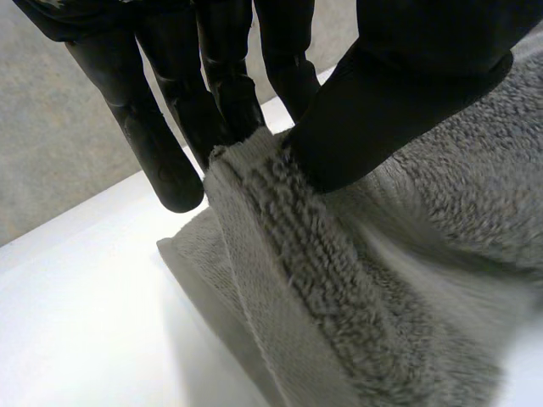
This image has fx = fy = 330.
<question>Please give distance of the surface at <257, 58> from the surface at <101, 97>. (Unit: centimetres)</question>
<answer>Approx. 31.2 cm</answer>
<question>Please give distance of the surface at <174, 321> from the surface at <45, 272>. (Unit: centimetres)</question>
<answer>Approx. 28.1 cm</answer>
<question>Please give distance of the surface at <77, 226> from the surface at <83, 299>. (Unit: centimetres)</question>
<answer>Approx. 24.8 cm</answer>
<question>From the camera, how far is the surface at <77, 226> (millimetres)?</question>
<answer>Approx. 529 mm</answer>
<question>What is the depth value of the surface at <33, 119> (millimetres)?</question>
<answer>Approx. 547 mm</answer>
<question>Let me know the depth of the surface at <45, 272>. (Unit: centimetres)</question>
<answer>Approx. 42.0 cm</answer>
